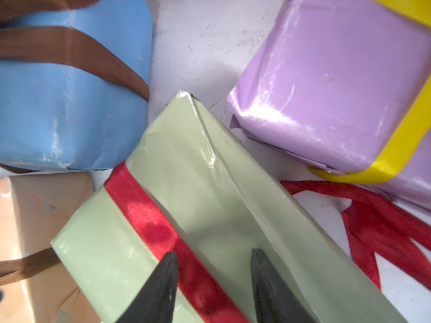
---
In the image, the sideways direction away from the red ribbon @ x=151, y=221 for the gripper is right.
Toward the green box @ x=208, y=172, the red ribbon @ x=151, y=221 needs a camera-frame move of 3.2 cm right, 2.6 cm up and 0.7 cm back.
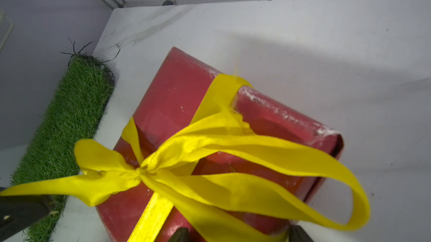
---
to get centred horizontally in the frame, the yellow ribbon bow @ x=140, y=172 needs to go right.
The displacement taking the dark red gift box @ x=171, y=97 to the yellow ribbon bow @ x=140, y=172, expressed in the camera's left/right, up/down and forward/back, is 1.1 cm left, 4.6 cm down and 1.8 cm back.
